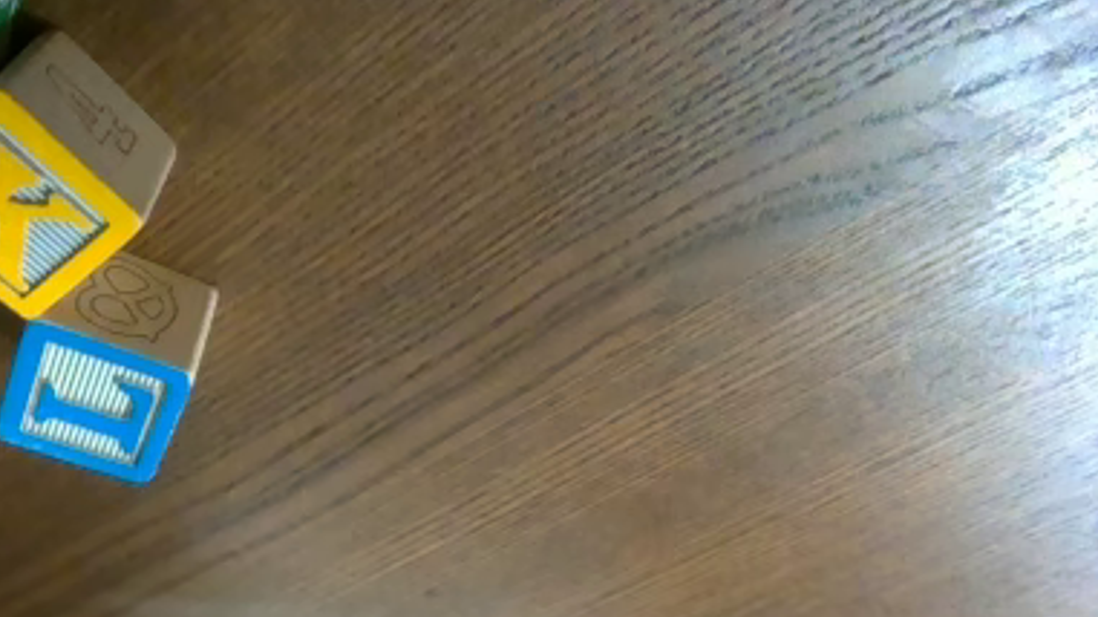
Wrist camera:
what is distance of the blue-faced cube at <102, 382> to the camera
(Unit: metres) 0.167 metres
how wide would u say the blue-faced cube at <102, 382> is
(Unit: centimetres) 2.9 centimetres
